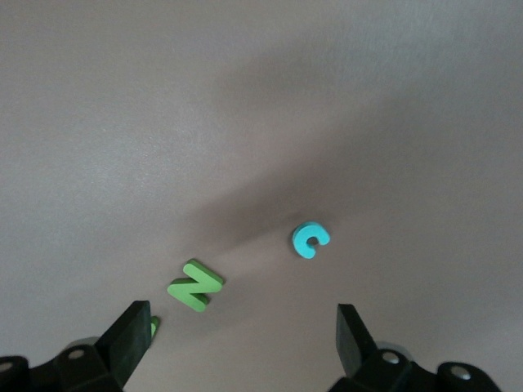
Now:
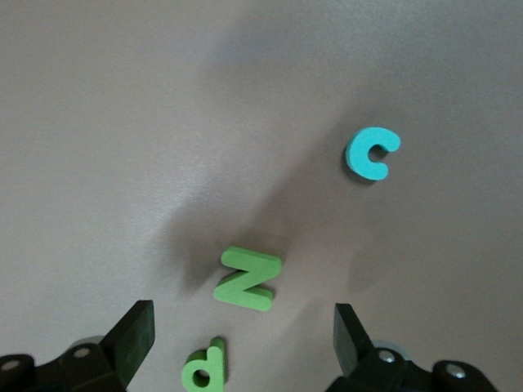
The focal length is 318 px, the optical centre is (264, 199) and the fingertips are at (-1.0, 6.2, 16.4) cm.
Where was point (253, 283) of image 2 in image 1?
[198, 291]
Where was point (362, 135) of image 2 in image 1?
[305, 228]
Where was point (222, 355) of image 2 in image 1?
[154, 330]
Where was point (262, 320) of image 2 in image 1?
[193, 316]
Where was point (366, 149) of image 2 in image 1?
[306, 238]
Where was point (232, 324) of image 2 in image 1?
[170, 312]
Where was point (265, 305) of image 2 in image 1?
[200, 308]
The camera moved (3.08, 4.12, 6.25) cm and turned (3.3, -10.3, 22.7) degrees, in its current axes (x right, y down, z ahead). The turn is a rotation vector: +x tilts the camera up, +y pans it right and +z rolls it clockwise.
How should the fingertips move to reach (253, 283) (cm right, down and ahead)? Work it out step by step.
In image 1: (198, 291)
Lens distortion: small
Corrected for the turn = (198, 291) rotated by (-3.3, 10.3, -22.7) degrees = (298, 317)
Parallax in x = 298 − 253 = 45 px
Pixels from centre = 298 − 264 = 34 px
Depth = (focal length × move right − pixels from centre × move ahead) ÷ parallax = (318 × 3.08 − 34 × 6.25) ÷ 45 = (979.44 − 212.5) ÷ 45 = 766.94 ÷ 45 = 17.0 cm
Right of the camera = (x − centre x) × depth ÷ focal length = (253 − 264) × 17.0 ÷ 318 = -0.6 cm
Down from the camera = (y − centre y) × depth ÷ focal length = (283 − 199) × 17.0 ÷ 318 = 4.5 cm
Offset = (right, down, depth) − fingertips = (-0.6, 4.5, 17.0) − (-1.0, 6.2, 16.4) = (0.4, -1.7, 0.6) cm
If I closed now, would that point be between the fingertips? maybe
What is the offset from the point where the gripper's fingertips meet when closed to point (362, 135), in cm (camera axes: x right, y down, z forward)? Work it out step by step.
In image 1: (305, 228)
Lens distortion: small
Corrected for the turn = (305, 228) rotated by (-3.3, 10.3, -22.7) degrees = (376, 217)
Parallax in y = 217 − 135 = 82 px
Pixels from centre = 217 − 199 = 18 px
Depth = (focal length × move down − pixels from centre × move ahead) ÷ parallax = (318 × 4.12 − 18 × 6.25) ÷ 82 = (1310.16 − 112.5) ÷ 82 = 1197.66 ÷ 82 = 14.6 cm
Right of the camera = (x − centre x) × depth ÷ focal length = (362 − 264) × 14.6 ÷ 318 = 4.5 cm
Down from the camera = (y − centre y) × depth ÷ focal length = (135 − 199) × 14.6 ÷ 318 = -2.9 cm
Offset = (right, down, depth) − fingertips = (4.5, -2.9, 14.6) − (-1.0, 6.2, 16.4) = (5.5, -9.1, -1.8) cm
If I closed now, would that point be between the fingertips? no
